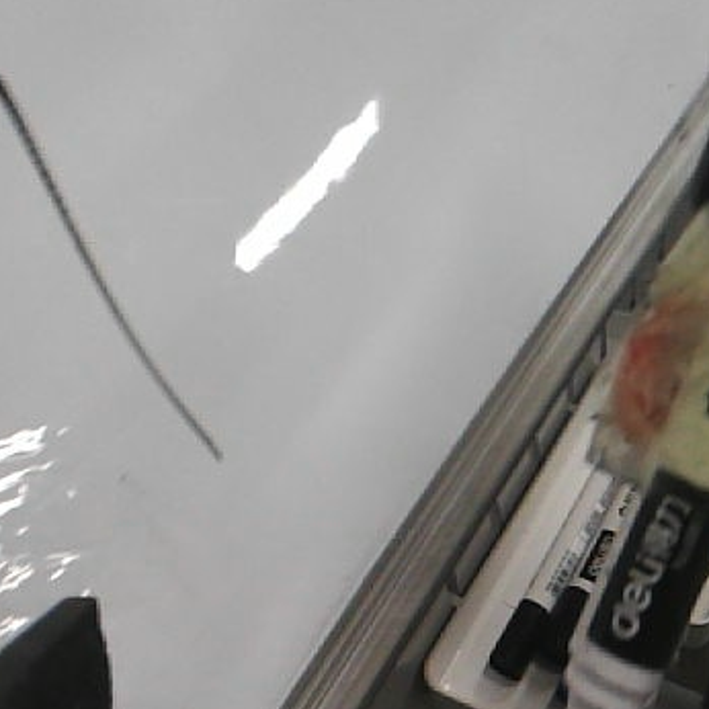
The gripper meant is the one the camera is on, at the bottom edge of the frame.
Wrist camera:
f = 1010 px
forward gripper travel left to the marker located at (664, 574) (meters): 0.035
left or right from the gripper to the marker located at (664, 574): right
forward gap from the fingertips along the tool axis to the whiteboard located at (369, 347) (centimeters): 16.5
